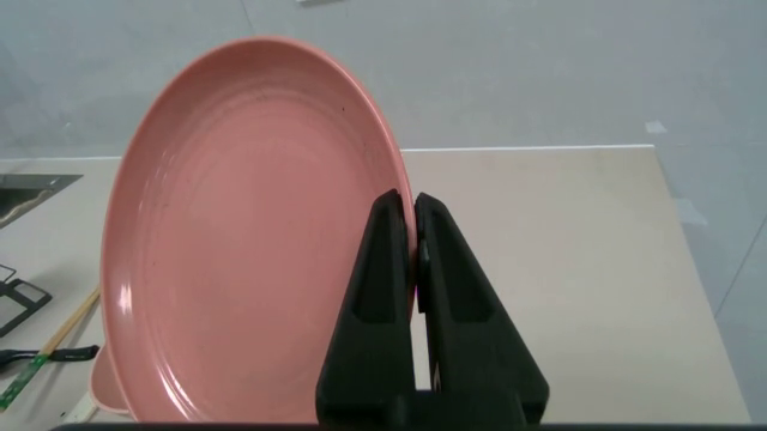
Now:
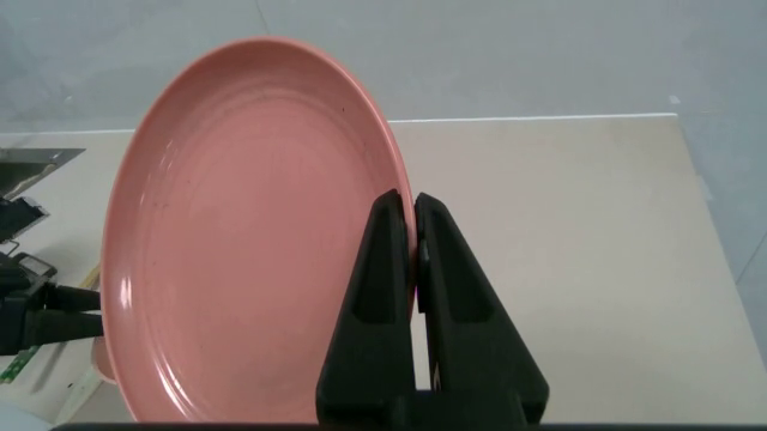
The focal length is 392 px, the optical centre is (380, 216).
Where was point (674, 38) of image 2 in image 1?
[647, 75]
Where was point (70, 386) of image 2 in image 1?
[62, 415]
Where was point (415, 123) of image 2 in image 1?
[407, 152]
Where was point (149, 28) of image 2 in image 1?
[150, 59]
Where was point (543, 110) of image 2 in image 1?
[529, 140]
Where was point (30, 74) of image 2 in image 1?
[30, 102]
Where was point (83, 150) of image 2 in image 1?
[80, 176]
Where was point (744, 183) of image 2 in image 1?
[720, 209]
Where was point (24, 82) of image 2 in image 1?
[24, 109]
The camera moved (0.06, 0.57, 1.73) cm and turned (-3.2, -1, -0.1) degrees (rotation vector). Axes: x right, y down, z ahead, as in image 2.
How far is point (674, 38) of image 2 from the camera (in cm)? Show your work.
In image 1: (647, 75)
Lens distortion: small
Corrected for the turn = (647, 75) rotated by (3.2, 1, 0.1) degrees = (664, 48)
Parallax in x = 664 - 674 = -10 px
Pixels from centre = 664 - 380 = 284 px
Depth = (focal length × move right - pixels from centre × move ahead) / parallax = (392 × 0.06 - 284 × 1.73) / (-10) = (23.52 - 491.32) / (-10) = -467.8 / (-10) = 46.8 cm
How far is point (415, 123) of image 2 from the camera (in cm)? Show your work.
In image 1: (407, 152)
Lens distortion: small
Corrected for the turn = (407, 152) rotated by (3.2, 1, 0.1) degrees = (414, 129)
Parallax in y = 129 - 123 = 6 px, too small to triangulate
Estimated depth ≈ 64.8 cm
